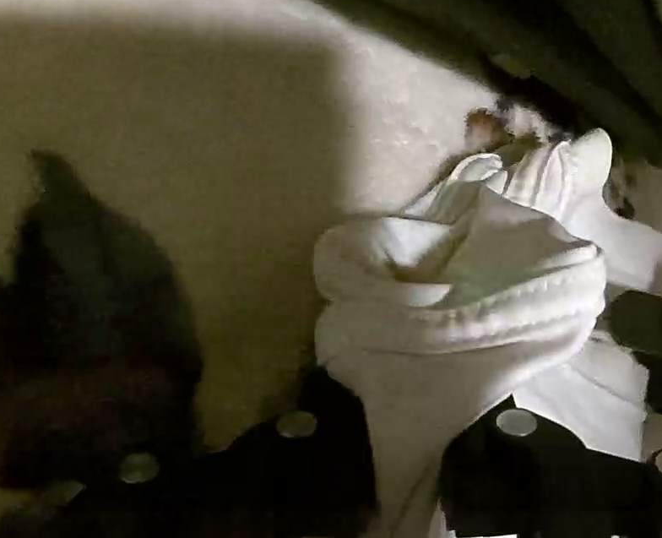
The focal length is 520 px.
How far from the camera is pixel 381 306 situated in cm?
11.1

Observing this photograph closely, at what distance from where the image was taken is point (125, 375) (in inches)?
3.90

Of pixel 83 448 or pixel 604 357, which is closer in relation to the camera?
pixel 83 448

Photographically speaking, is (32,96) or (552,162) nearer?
(32,96)

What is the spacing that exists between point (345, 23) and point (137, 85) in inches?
2.40

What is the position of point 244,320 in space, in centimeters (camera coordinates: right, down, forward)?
(-1.9, 1.2, 11.3)

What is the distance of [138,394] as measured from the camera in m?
0.100

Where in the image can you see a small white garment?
(463,314)

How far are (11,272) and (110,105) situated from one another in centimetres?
3.9

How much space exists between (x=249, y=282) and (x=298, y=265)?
0.013 meters

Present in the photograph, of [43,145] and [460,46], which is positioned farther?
[460,46]

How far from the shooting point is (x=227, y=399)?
11.1 centimetres

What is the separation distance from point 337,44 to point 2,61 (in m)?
0.084

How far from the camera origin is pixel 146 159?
0.331 ft

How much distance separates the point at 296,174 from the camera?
0.396 feet

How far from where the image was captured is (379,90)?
135mm

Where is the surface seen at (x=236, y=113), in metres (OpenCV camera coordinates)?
(-0.022, -0.034, 0.112)

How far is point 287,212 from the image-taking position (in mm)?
120
